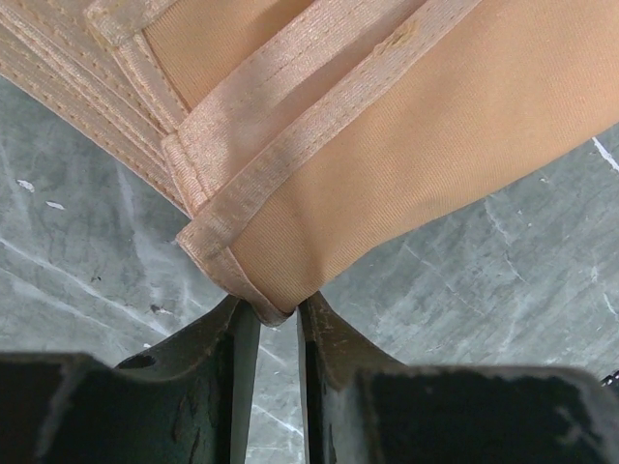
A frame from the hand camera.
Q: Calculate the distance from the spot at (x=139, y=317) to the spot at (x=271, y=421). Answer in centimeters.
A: 9.8 centimeters
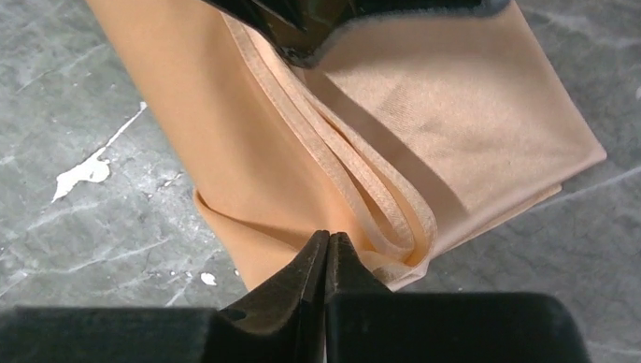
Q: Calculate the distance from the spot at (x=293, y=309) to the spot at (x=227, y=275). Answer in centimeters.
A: 13.4 centimeters
